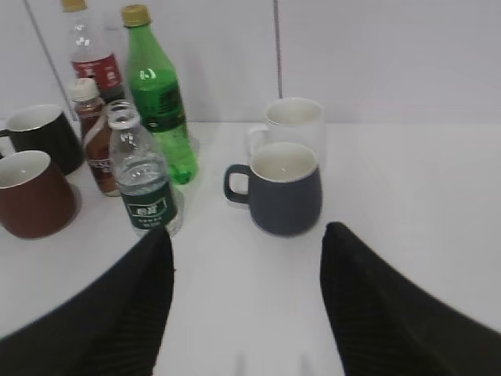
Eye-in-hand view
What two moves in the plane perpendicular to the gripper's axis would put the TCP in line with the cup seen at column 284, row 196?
4.1 cm to the right and 11.1 cm down
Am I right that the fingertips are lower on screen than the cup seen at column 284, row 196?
yes
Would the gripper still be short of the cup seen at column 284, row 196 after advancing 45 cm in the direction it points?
no
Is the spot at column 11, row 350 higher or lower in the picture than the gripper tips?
lower
